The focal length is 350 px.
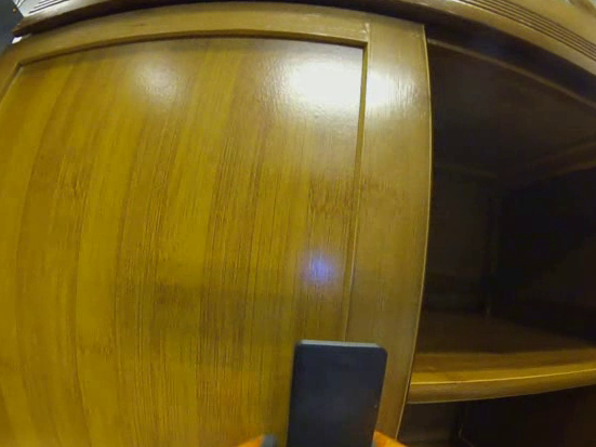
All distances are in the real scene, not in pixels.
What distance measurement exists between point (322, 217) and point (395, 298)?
0.167 feet

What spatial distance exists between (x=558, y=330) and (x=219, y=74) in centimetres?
40.8

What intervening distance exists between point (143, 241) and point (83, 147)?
6.3 centimetres

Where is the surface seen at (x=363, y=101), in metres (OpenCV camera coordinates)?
(0.030, -0.067, 0.153)

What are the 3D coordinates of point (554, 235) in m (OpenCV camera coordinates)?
(0.311, 0.001, 0.339)

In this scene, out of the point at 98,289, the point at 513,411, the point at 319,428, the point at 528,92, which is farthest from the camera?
the point at 513,411

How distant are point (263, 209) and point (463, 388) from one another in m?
0.14

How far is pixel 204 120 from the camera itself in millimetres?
147

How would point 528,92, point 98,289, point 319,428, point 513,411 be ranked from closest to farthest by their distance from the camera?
1. point 319,428
2. point 98,289
3. point 528,92
4. point 513,411

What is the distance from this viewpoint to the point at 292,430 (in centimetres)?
10.1

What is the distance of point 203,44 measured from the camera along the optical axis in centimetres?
15.0

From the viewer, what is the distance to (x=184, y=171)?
144mm

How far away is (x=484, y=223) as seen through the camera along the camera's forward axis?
47.3cm

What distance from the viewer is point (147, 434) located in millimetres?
126

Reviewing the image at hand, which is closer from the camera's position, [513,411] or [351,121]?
[351,121]

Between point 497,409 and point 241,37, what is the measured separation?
55.6 centimetres

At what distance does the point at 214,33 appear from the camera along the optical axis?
0.494 ft

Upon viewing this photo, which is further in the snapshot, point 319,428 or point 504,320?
point 504,320

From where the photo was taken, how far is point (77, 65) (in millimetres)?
144

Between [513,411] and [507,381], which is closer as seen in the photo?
[507,381]

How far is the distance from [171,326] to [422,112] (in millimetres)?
162

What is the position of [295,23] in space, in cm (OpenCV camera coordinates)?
(-0.2, -12.0, 15.3)

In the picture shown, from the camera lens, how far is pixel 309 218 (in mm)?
146
